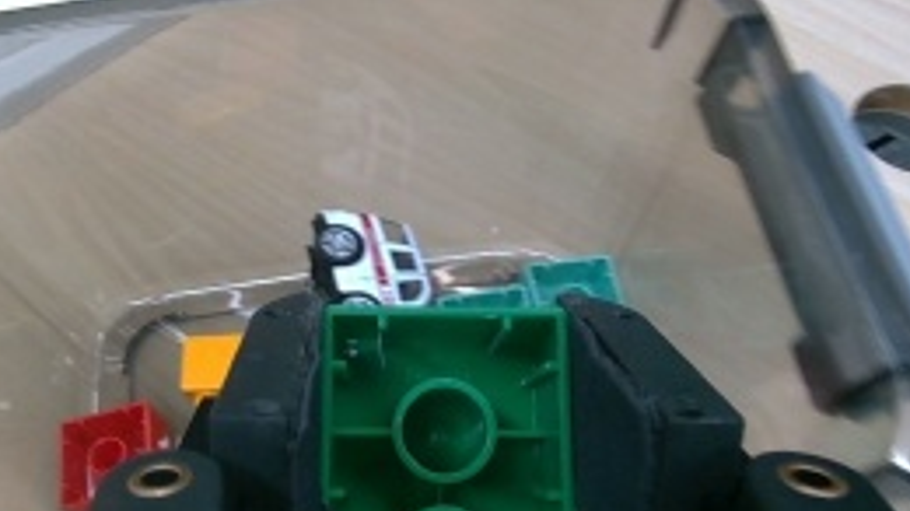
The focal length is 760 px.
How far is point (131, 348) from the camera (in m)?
0.300
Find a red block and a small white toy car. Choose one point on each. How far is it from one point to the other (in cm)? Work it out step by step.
Red block: at (106, 435), depth ≈ 26.0 cm
Small white toy car: at (369, 271), depth ≈ 25.8 cm
Difference across the image ≈ 10.6 cm
Depth difference = 26.0 - 25.8 = 0.2 cm
Distance = √(difference across the image² + depth difference²) = √(10.6² + 0.2²) = 10.6 cm
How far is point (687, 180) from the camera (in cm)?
21.6
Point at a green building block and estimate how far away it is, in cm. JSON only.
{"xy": [575, 274], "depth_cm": 27.6}
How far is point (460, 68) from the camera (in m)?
0.233
